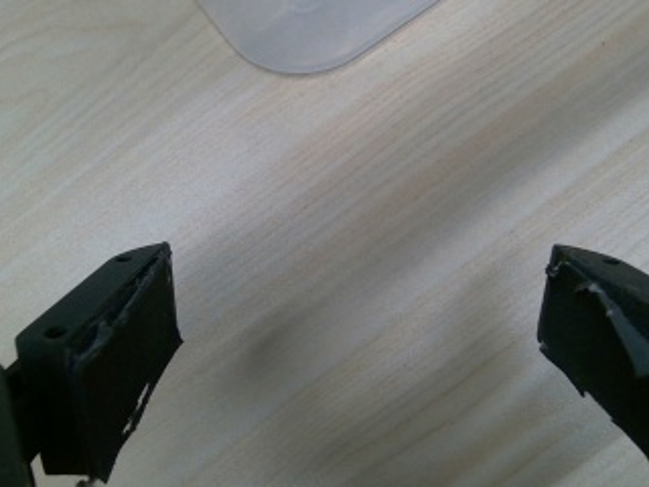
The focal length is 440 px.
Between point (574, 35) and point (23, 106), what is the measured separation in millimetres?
178

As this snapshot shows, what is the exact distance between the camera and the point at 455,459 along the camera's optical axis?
11.0cm

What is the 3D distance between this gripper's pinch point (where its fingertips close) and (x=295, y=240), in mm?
22

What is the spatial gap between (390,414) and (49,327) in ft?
0.269

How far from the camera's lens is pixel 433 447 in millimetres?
111

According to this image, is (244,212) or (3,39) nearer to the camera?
(244,212)

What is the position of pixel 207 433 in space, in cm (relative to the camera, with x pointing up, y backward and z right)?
(-5.0, -11.6, -3.1)

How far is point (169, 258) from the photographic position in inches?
3.70

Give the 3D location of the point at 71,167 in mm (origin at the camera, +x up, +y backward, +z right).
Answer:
(24, -138, -80)

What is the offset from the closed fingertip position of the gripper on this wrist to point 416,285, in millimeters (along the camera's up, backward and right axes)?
(-4, -7, 17)

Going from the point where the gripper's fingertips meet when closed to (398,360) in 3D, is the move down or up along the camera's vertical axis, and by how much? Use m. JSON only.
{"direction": "down", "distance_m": 0.023}

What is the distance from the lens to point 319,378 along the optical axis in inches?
4.60

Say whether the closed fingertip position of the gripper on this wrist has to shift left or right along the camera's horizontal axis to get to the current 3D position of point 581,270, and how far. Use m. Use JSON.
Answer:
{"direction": "right", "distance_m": 0.039}

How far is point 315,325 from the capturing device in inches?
4.74

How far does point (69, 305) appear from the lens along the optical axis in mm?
71

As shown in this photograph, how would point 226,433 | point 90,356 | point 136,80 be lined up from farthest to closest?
1. point 136,80
2. point 226,433
3. point 90,356

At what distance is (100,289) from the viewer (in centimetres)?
7.6

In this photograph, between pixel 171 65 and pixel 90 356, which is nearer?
pixel 90 356

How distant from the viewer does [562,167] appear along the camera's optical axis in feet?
0.409

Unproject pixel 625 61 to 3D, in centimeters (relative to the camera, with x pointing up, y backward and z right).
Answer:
(5.4, -13.0, 8.9)

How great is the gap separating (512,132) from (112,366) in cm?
11.8

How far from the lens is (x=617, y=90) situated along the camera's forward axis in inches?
5.06

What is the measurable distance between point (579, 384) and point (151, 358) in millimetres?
83

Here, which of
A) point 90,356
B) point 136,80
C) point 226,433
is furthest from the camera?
point 136,80

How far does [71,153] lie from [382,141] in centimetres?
9.8

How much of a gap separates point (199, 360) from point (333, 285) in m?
0.042
